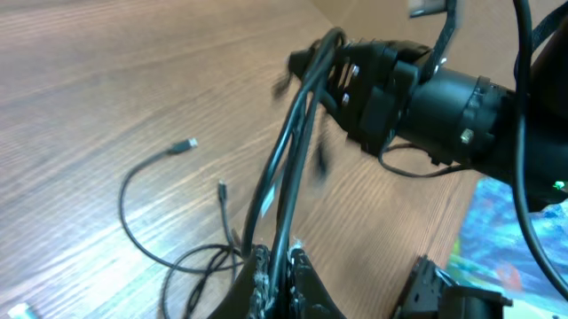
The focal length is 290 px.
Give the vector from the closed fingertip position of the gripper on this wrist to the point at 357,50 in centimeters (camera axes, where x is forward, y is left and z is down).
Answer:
(10.3, -5.1, -10.9)

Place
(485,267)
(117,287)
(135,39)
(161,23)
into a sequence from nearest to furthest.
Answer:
(117,287) → (135,39) → (161,23) → (485,267)

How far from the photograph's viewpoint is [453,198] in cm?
67.3

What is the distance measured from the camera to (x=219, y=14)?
64.6 centimetres

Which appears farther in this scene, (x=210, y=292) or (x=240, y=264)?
(x=240, y=264)

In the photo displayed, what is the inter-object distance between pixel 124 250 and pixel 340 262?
1.019 feet

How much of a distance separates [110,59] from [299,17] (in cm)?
50.7

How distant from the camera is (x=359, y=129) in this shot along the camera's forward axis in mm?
200

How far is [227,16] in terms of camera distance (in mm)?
654

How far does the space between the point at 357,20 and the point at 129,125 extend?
2.168ft

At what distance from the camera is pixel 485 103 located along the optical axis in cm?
17.7

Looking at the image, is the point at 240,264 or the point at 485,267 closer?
the point at 240,264

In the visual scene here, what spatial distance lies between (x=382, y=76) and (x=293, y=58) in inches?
3.20

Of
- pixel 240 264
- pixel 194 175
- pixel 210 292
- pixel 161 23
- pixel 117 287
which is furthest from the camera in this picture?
pixel 161 23

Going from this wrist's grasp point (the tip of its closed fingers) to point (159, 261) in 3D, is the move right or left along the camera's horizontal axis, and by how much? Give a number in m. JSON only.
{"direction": "left", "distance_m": 0.155}

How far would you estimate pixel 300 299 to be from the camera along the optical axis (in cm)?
6.2

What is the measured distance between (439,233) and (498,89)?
494 mm

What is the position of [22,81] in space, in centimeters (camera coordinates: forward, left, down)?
(39.3, 36.1, -10.9)

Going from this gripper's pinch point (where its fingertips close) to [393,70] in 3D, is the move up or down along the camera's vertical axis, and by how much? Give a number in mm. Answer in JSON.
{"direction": "up", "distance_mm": 91}

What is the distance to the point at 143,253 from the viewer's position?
0.353 metres

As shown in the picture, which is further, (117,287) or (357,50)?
(117,287)

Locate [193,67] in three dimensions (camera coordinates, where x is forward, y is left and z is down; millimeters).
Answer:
(535, 169, -172)

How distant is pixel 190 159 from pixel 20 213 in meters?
0.203

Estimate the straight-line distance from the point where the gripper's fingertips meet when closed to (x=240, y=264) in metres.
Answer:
0.326

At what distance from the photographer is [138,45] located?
50.7 cm

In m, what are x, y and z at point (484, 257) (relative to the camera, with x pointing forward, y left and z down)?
(0.912, -0.636, 0.312)

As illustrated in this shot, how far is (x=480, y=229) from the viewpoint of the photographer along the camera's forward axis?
2.874 feet
